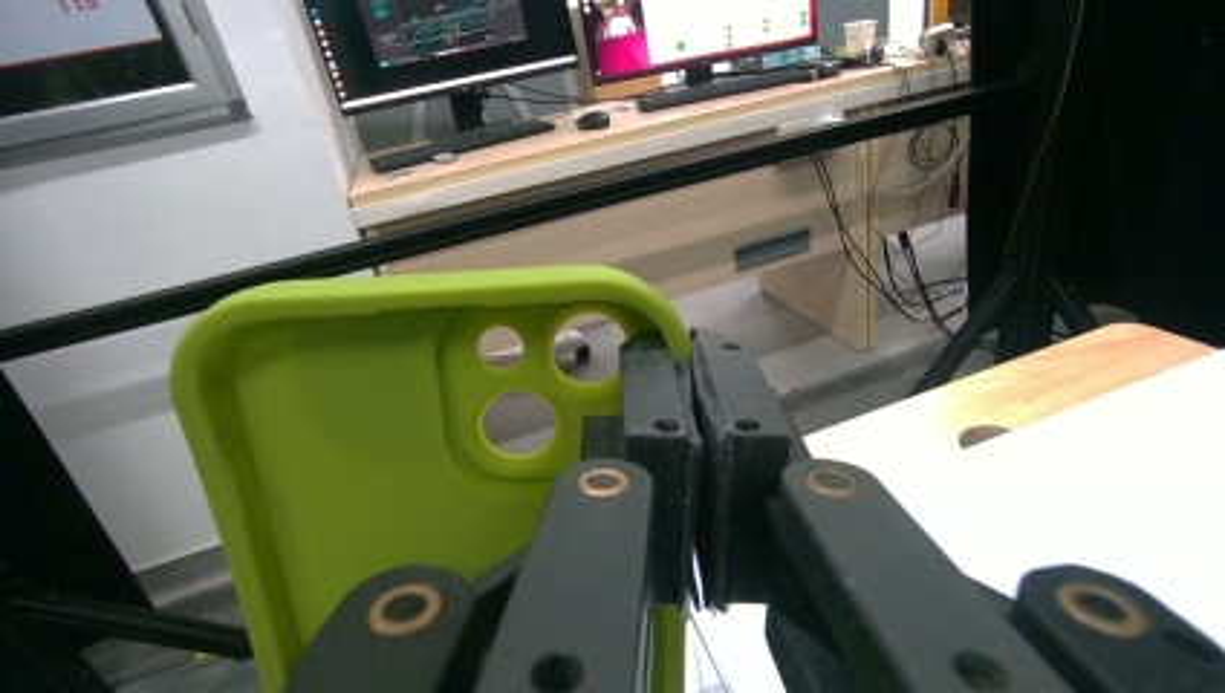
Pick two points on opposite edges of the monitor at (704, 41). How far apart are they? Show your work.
Real span ≈ 63.3 cm
Endpoints: (585, 41), (816, 41)
Span in pixels = 816 - 585 = 231 px
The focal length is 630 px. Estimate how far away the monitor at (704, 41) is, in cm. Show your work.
Distance = focal length * real span / span in pixels = 630 * 63.3 / 231 = 172.6 cm
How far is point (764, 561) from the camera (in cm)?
8.0
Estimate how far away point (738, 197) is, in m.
1.507
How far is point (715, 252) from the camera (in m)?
1.558
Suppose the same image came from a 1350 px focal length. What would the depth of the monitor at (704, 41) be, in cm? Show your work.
Distance = focal length * real span / span in pixels = 1350 * 63.3 / 231 = 369.9 cm
